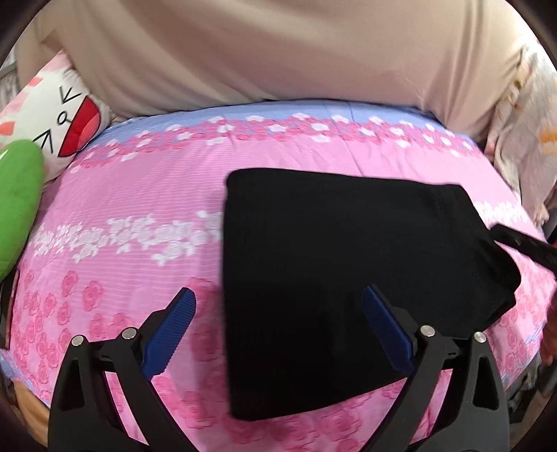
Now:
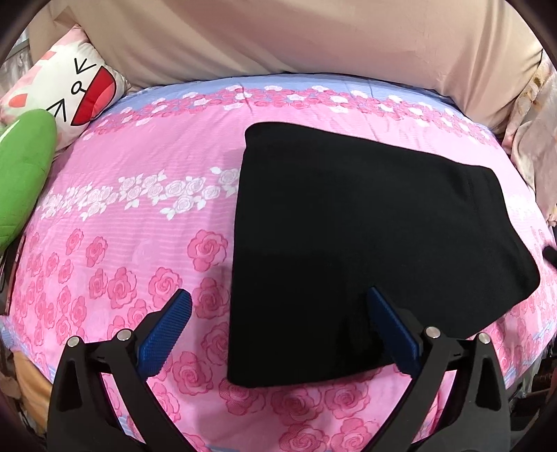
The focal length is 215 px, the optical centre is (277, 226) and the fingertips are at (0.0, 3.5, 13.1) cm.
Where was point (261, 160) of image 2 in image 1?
[244, 205]
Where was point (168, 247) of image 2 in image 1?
[162, 294]
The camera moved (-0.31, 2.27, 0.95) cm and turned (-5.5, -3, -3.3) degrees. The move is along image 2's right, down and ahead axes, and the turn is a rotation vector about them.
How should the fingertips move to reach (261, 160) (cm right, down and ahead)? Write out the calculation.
Match in image 1: (244, 205)
Lens distortion: too large to triangulate
Depth by eye ≈ 20.3 cm
Right of the camera ≈ -1.6 cm
Down from the camera ≈ -6.5 cm
Offset = (right, down, depth) − fingertips = (-1.6, -6.5, 20.3) − (0.0, 3.5, 13.1) = (-1.6, -10.0, 7.2) cm
Would closing now pinch that exact spot? no
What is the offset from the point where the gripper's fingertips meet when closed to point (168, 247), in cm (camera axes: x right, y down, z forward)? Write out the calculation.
Match in image 1: (162, 294)
Lens distortion: too large to triangulate
Depth by eye ≈ 18.3 cm
Right of the camera ≈ -10.2 cm
Down from the camera ≈ 1.9 cm
Offset = (right, down, depth) − fingertips = (-10.2, 1.9, 18.3) − (0.0, 3.5, 13.1) = (-10.2, -1.6, 5.2) cm
Would closing now pinch that exact spot? no
